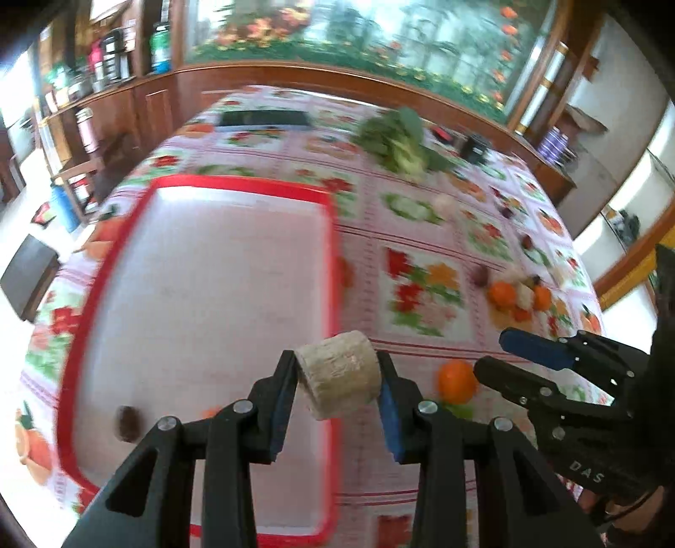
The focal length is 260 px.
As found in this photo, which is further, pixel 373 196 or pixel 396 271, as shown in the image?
pixel 373 196

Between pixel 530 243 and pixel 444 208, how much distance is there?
18.7cm

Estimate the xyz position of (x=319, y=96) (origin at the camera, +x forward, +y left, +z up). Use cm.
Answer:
(48.2, 3.5, 45.4)

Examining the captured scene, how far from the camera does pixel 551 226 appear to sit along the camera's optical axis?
15.89 inches

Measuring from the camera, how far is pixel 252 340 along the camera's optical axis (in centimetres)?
18.5

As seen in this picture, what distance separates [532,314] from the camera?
266 millimetres

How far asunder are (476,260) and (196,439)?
32.7 centimetres

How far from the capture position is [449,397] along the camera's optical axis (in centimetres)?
18.4

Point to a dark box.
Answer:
[474,147]

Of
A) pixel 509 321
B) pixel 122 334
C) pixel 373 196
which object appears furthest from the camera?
pixel 373 196

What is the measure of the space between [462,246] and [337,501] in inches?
11.93

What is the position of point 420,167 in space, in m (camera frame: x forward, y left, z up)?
(0.324, -0.123, 0.173)

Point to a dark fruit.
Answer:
(128, 423)

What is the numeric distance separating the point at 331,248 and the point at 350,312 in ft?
0.183

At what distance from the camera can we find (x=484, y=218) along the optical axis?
34.6 centimetres

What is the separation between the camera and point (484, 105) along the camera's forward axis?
0.950 metres

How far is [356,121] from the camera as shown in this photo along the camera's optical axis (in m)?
0.439

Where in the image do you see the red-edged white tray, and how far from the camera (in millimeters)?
(202, 269), 206 millimeters

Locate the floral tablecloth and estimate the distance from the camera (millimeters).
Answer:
(422, 210), 313 millimeters

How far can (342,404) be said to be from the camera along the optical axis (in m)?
0.094
